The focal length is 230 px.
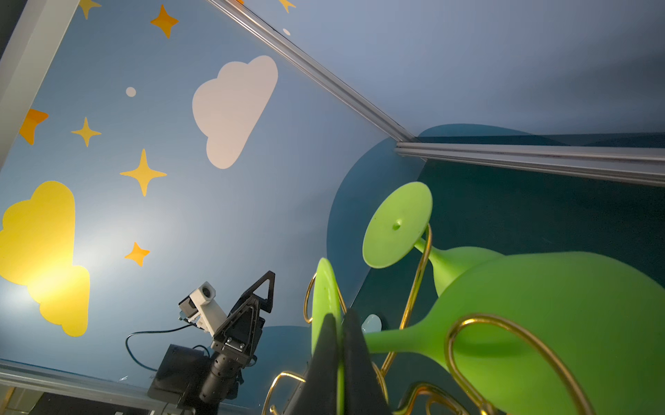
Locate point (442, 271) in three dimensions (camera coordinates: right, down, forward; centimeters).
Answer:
(8.9, 6.3, 19.3)

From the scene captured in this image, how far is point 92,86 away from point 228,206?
39.7 centimetres

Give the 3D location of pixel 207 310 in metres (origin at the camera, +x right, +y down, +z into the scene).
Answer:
(-0.217, 0.193, 0.397)

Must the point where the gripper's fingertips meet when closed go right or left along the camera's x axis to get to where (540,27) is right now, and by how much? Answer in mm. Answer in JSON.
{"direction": "right", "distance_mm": 211}

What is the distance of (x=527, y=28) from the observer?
24.5 centimetres

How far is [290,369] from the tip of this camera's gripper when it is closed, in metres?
0.924

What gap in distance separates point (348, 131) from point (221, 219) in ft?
1.463

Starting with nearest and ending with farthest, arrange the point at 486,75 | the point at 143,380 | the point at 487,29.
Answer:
the point at 487,29 → the point at 486,75 → the point at 143,380

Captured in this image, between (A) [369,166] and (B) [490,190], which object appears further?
(A) [369,166]

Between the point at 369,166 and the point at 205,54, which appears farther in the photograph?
the point at 369,166

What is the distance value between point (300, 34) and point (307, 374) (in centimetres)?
60.0

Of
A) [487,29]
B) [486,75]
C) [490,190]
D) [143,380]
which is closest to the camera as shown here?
[487,29]

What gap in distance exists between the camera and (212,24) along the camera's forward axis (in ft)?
1.897

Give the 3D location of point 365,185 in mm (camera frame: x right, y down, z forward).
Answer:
(100, -13, 756)

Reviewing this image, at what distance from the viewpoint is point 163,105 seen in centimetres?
58.6

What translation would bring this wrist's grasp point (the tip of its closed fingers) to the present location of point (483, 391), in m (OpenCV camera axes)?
(0.071, 0.039, 0.016)

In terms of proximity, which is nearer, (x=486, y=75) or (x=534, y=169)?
(x=486, y=75)

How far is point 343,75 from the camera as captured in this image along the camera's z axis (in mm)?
607

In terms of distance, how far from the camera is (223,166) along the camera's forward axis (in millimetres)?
646

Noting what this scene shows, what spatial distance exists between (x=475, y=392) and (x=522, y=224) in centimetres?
40.3

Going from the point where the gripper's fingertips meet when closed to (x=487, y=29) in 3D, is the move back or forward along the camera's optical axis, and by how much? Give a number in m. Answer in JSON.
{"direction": "forward", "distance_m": 0.175}

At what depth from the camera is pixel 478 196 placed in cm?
51.5

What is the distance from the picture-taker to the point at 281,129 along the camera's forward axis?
0.665 metres

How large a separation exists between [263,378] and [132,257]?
55.5cm

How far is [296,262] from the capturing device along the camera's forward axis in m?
0.752

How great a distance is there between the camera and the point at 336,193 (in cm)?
73.9

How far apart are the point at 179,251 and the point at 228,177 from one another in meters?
0.242
